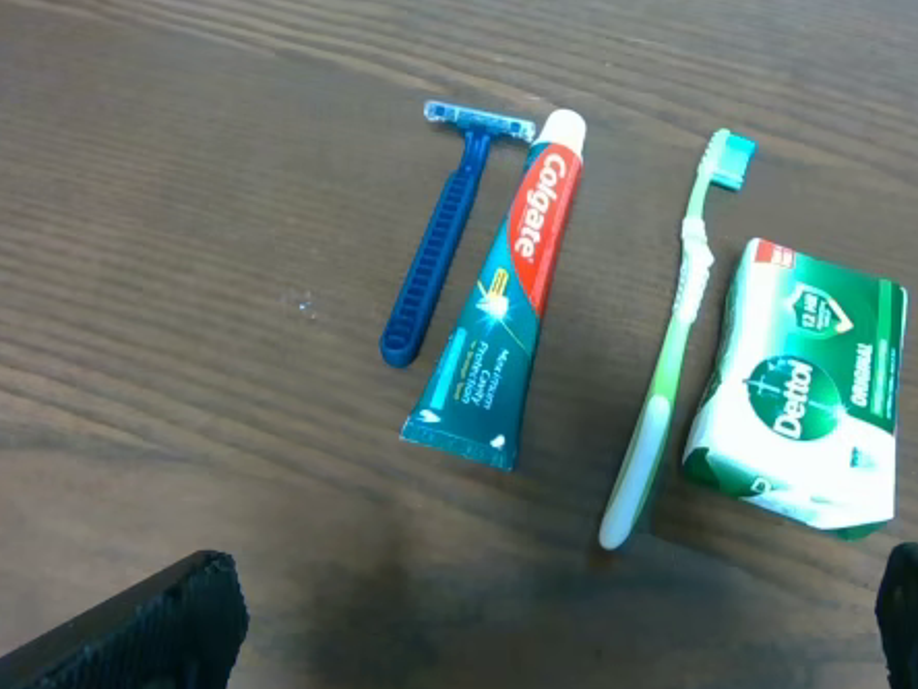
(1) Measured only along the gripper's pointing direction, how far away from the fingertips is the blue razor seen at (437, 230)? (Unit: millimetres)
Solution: approximately 166 millimetres
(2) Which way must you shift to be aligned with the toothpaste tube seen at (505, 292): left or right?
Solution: left
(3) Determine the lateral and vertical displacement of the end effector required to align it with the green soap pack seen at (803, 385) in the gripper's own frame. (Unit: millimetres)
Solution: right: 76 millimetres; down: 24 millimetres
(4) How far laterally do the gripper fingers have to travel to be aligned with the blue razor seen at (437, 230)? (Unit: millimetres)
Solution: left: 39 millimetres
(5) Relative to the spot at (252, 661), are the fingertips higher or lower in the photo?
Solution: higher
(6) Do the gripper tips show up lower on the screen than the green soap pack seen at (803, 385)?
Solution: yes
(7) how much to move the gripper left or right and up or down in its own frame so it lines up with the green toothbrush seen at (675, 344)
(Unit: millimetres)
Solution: right: 45 millimetres; down: 29 millimetres
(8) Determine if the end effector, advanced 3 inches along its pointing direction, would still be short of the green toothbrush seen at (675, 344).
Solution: yes
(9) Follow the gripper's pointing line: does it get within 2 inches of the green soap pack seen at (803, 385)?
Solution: no
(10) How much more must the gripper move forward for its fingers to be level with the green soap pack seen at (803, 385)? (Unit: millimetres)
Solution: approximately 99 millimetres
